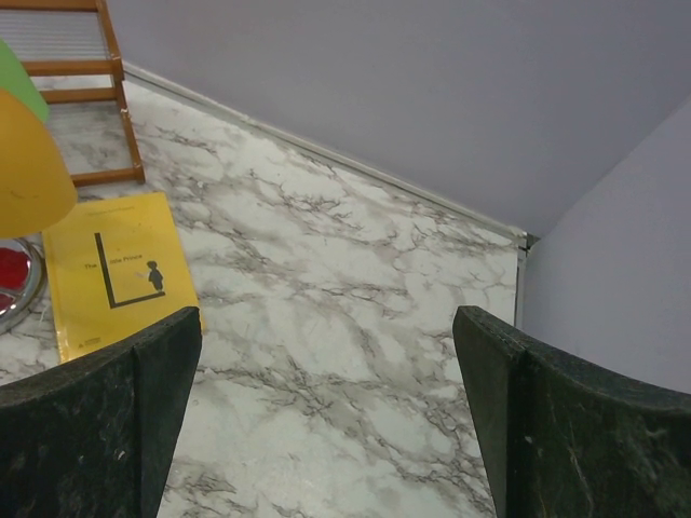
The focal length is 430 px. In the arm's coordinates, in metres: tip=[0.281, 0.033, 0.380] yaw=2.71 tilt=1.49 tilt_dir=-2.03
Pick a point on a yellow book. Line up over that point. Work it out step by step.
Yellow book: at (119, 274)
Going straight down, the gripper lands at: (248, 474)
Gap right in the image: about -0.178 m
Gap up in the image: about 0.209 m
Image right, in the arm's axes = (cos(yaw), sin(yaw)) = (cos(2.71), sin(2.71)) = (-0.908, 0.418)
Image up, in the arm's axes = (-sin(yaw), cos(yaw)) = (-0.418, -0.908)
Move = gap right * image right + gap up * image up = -0.178 * (-0.908, 0.418) + 0.209 * (-0.418, -0.908) = (0.074, -0.264) m
New position = tip + move = (0.281, 0.033) + (0.074, -0.264) = (0.355, -0.231) m
Length of the move = sqrt(0.074^2 + (-0.264)^2) = 0.274 m
Lined up already (within 0.02 m)? 0.274 >= 0.02, so no
